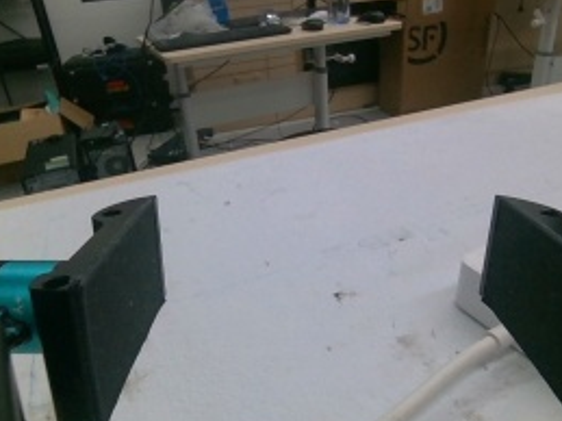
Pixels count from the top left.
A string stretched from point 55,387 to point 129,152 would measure 170.0cm.
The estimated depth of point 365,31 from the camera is 153.2cm.
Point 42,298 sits 6.7cm from the camera.
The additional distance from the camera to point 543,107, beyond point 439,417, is 35.8cm.
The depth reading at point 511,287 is 10.3cm.
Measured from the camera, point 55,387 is 7.0cm away.
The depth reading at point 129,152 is 167.7cm.
